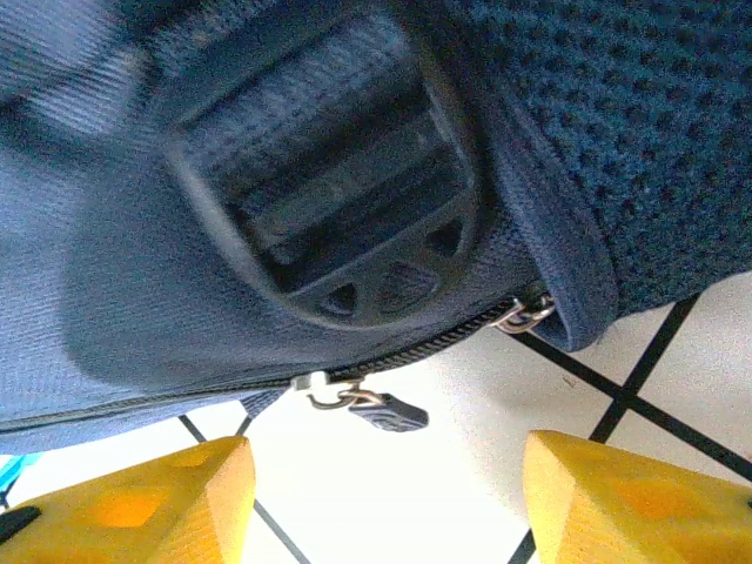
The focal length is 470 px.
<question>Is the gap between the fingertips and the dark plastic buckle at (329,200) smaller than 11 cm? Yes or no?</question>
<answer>Yes.</answer>
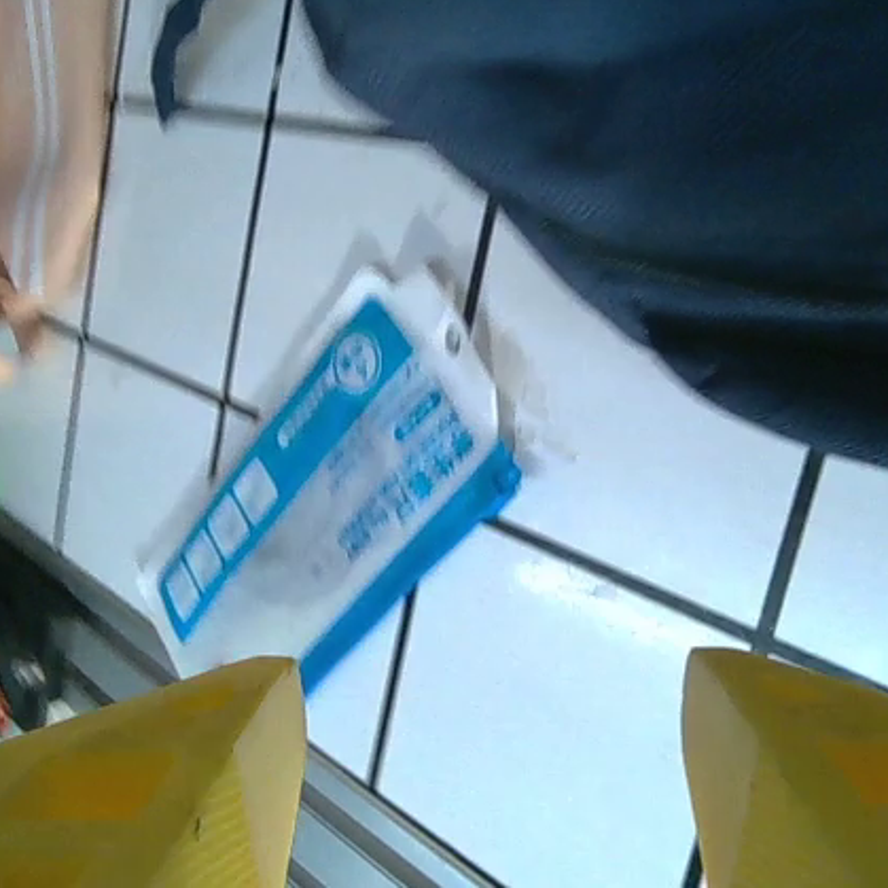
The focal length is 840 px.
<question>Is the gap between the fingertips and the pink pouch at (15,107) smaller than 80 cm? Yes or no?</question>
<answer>Yes.</answer>
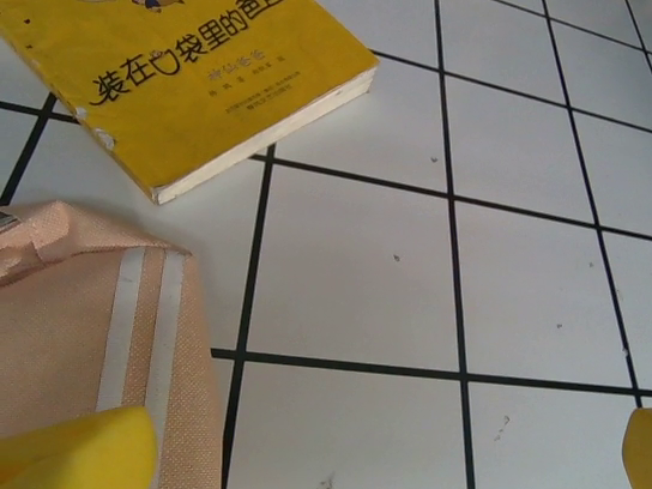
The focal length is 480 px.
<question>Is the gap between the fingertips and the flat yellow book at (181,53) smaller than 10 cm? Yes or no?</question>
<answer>No.</answer>
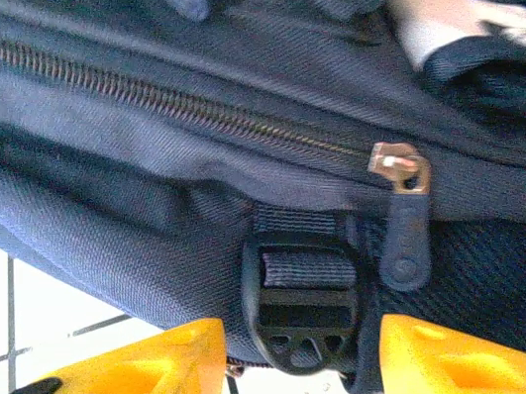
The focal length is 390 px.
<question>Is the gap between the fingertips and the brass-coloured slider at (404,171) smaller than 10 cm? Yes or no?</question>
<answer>Yes.</answer>
